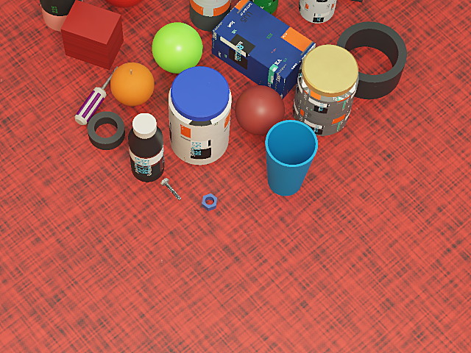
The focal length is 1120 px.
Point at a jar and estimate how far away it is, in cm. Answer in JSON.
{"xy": [199, 115], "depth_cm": 141.1}
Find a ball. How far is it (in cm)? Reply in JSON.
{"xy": [259, 109], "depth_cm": 150.2}
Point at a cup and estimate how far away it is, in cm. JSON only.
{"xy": [289, 150], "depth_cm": 150.1}
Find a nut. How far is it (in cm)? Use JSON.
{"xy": [209, 198], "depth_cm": 151.0}
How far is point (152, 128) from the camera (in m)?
1.413
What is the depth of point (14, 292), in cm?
144.8
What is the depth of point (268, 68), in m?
1.535
